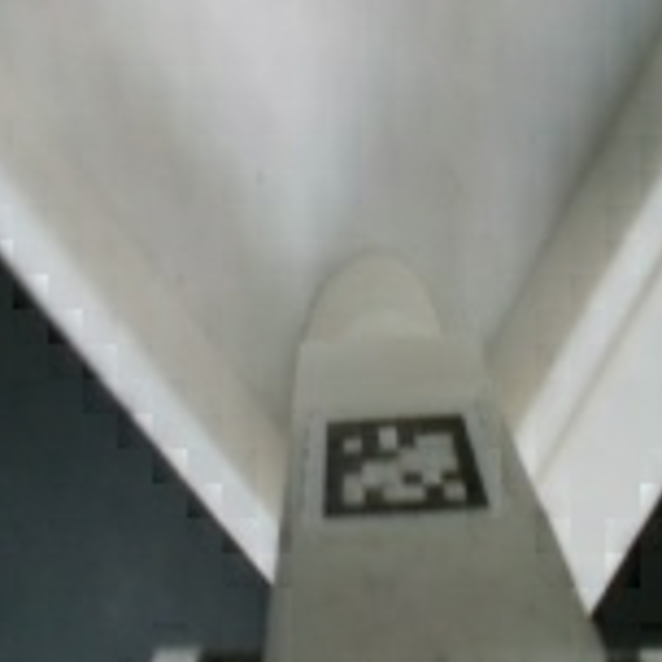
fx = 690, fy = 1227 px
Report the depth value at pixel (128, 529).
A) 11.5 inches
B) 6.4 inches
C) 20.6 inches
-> B)
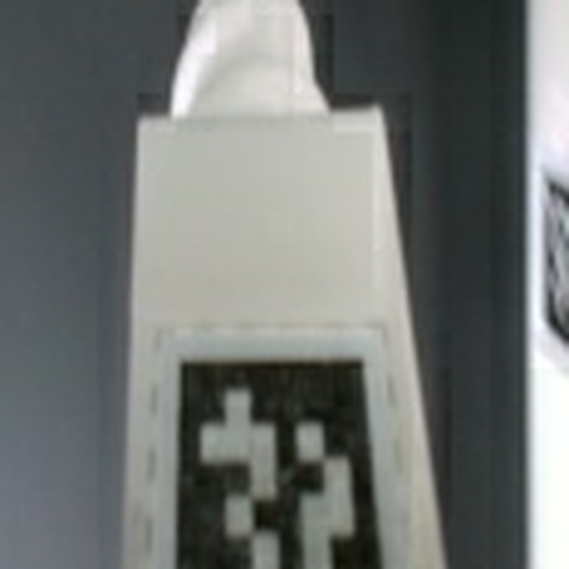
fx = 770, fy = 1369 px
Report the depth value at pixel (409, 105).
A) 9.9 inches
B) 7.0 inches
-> B)
